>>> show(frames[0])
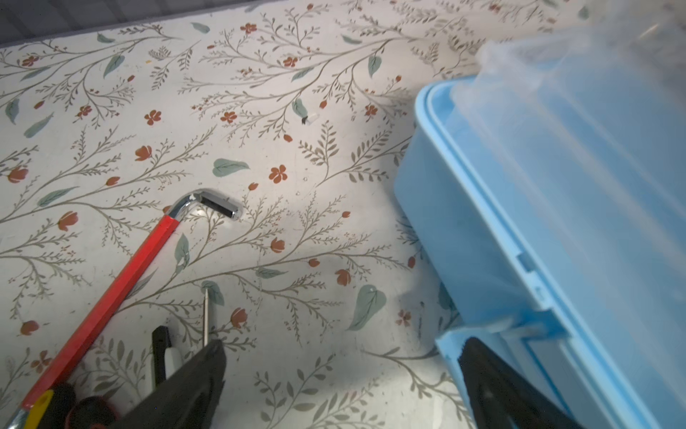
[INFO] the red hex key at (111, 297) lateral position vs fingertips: 159 mm to the left
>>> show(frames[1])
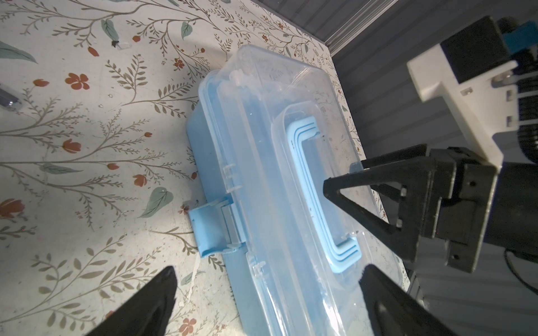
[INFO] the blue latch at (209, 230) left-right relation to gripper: Left
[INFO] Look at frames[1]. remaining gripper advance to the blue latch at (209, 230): 78 mm
